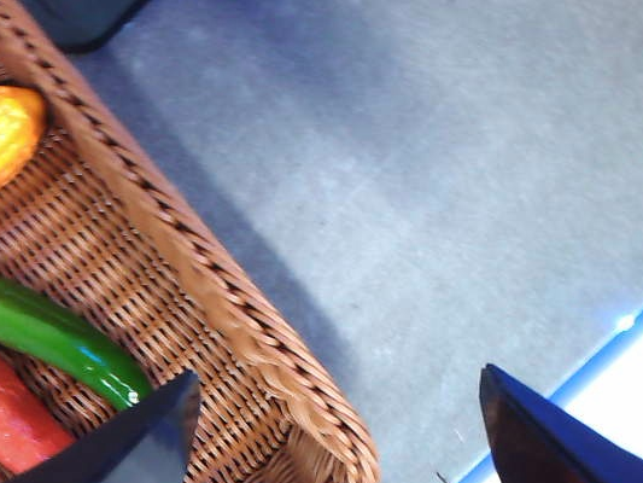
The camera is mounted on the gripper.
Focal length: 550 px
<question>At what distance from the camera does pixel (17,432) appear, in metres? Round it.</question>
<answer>0.26 meters</answer>
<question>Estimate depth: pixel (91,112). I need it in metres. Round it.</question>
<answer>0.23 meters</answer>
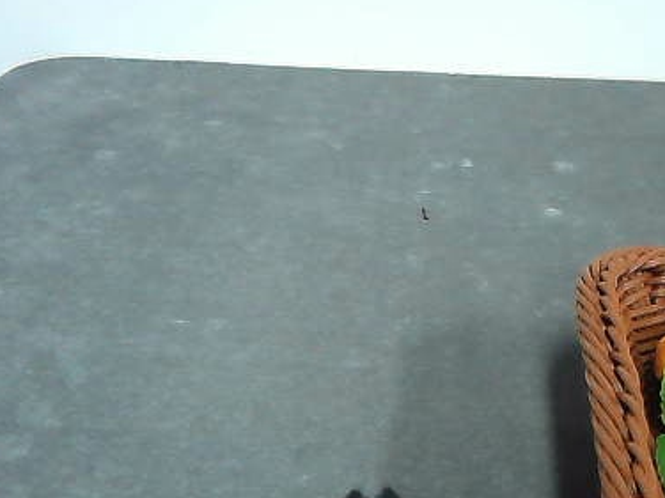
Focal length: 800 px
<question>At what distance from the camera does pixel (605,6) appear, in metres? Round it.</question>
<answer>0.70 meters</answer>
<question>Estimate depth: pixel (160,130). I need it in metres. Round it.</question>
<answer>0.61 meters</answer>
